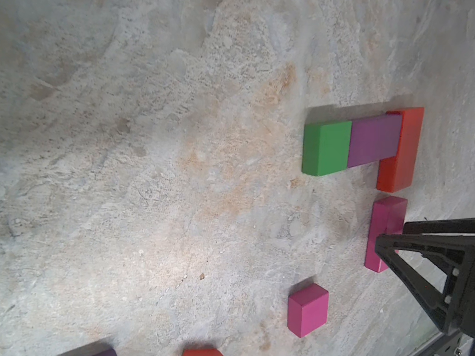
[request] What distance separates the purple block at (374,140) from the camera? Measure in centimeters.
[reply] 21.4cm
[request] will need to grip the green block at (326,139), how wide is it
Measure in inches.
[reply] 1.2in
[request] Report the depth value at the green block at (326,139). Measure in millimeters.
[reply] 189mm
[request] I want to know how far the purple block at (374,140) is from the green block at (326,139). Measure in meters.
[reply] 0.051m
